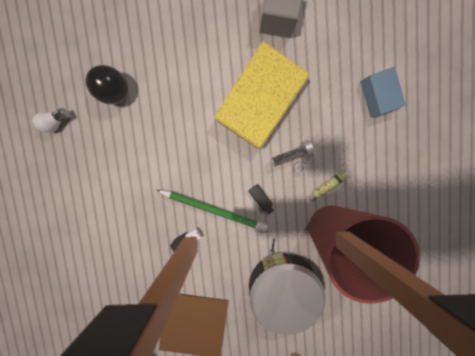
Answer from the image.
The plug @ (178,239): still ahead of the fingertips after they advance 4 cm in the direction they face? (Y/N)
Y
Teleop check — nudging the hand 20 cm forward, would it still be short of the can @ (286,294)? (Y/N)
N
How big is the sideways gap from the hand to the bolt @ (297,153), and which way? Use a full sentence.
The off-center distance of the bolt @ (297,153) from the gripper centerline is 4.5 cm to the right.
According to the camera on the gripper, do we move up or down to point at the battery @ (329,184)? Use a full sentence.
In my own camera frame, to point at the battery @ (329,184) I have to go up.
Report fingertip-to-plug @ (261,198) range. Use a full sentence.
Measured from the fingertips, the plug @ (261,198) is 10.0 cm away.
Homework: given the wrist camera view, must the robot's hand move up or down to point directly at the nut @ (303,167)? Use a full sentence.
Aiming the end effector at the nut @ (303,167) requires, in the camera image, a move up.
